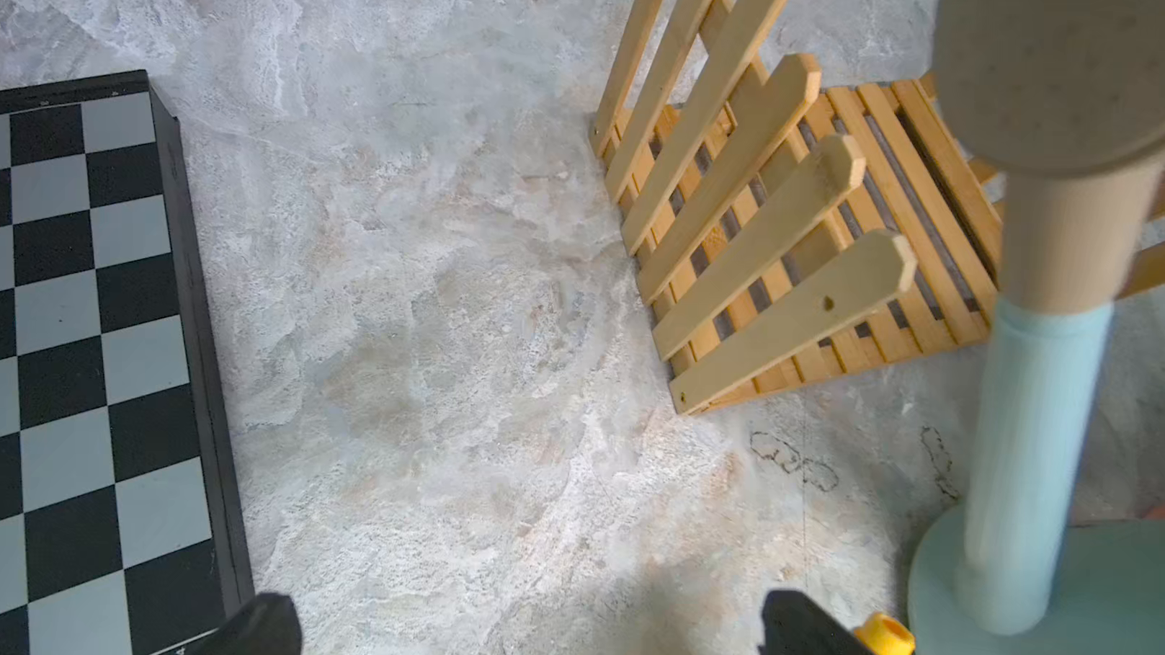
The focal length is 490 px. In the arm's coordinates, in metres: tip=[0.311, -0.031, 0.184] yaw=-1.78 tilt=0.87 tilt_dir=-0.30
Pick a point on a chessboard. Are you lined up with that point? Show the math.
Chessboard: at (49, 556)
Where the gripper would land if lowered vertically: (494, 577)
Error right in the image ≈ -0.192 m
Error up in the image ≈ 0.010 m
Image right, in the arm's axes = (cos(yaw), sin(yaw)) = (cos(-1.78), sin(-1.78)) = (-0.208, -0.978)
Image up, in the arm's axes = (-sin(yaw), cos(yaw)) = (0.978, -0.208)
Move = error right · image right + error up · image up = -0.192 · (-0.208, -0.978) + 0.010 · (0.978, -0.208) = (0.050, 0.186) m
New position = tip + move = (0.311, -0.031) + (0.050, 0.186) = (0.361, 0.155) m
Length of the move = √(0.050² + 0.186²) = 0.193 m
Lined up (within 0.02 m)? 0.193 ≥ 0.02, so no
